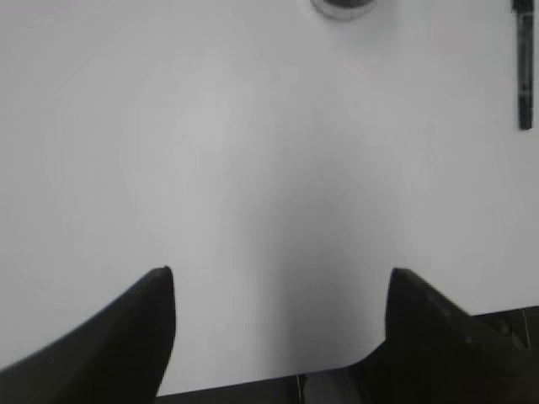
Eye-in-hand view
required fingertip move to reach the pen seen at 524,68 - 20.1 cm right, 4.4 cm up and 25.0 cm forward
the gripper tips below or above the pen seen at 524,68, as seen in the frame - below
